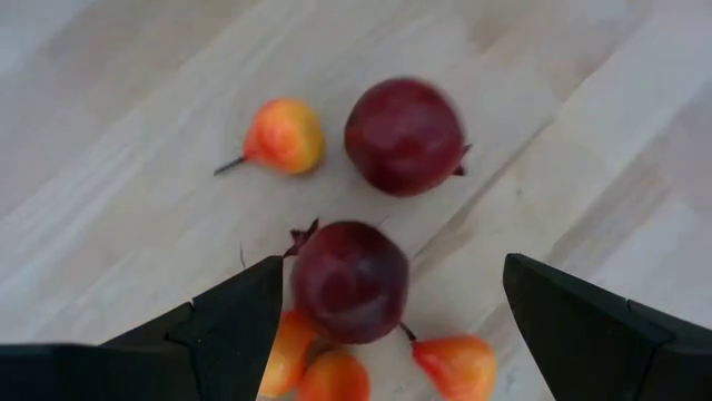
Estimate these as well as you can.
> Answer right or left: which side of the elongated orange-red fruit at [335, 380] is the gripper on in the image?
right
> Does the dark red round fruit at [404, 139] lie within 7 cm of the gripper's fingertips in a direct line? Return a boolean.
true
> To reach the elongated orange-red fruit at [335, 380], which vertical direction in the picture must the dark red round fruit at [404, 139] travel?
down
